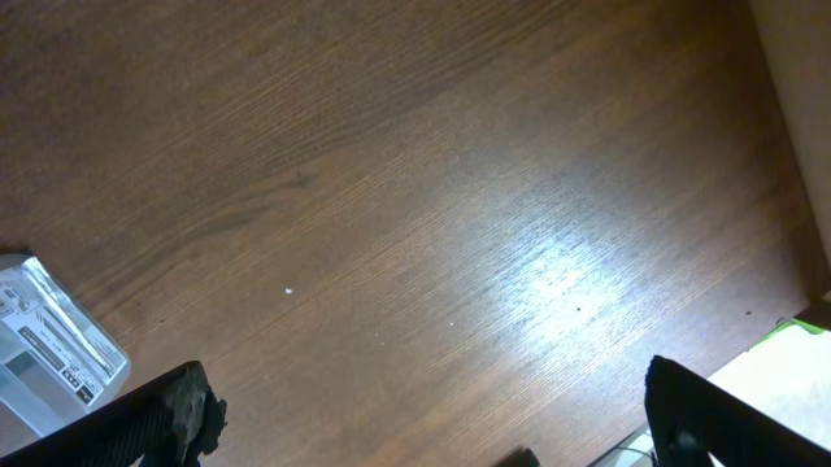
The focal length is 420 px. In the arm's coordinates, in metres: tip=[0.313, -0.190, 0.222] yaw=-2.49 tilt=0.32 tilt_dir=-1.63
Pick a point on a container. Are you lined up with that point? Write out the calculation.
Container: pixel (65, 363)
Going straight down, the gripper lands at: (349, 221)
Offset right in the picture ≈ -0.169 m
Offset up in the picture ≈ -0.070 m
Picture right, in the arm's axes = (cos(yaw), sin(yaw)) = (cos(-2.49), sin(-2.49)) = (-0.795, -0.606)
Picture up, in the arm's axes = (-sin(yaw), cos(yaw)) = (0.606, -0.795)
Move = offset right × picture right + offset up × picture up = -0.169 × (-0.795, -0.606) + (-0.070) × (0.606, -0.795) = (0.092, 0.158) m
Goal = tip + move = (0.313, -0.190) + (0.092, 0.158) = (0.405, -0.032) m
Distance to move = √(0.092² + 0.158²) = 0.183 m
Lined up (within 0.02 m)? 0.183 ≥ 0.02, so no
